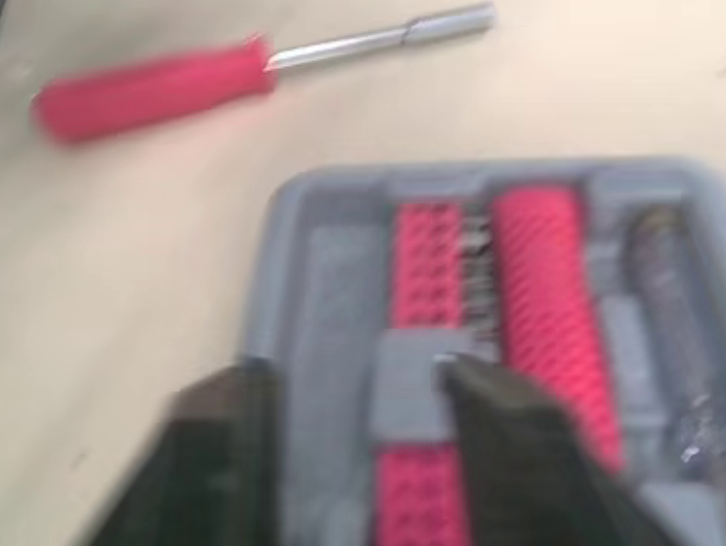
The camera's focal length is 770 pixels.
**I want the one farther from the camera, pixel x=386, y=404 or the pink-handled screwdriver located at x=159, y=85.**
the pink-handled screwdriver located at x=159, y=85

**At what distance from the camera does pixel x=382, y=118 appear?**
25.5 centimetres

**How distant is pixel x=386, y=404 from the pink-handled screwdriver located at x=159, y=85?**
15.1 centimetres

**Is pixel x=151, y=366 farther from the camera than pixel x=564, y=439?**
yes

**Can you tell how far pixel x=656, y=478 is from the camera?**
14.8 centimetres

**I want to know how far pixel x=104, y=353 is from the camera.**
19.5 centimetres

**Is the camera more than 50 centimetres away from pixel x=132, y=341?**
no

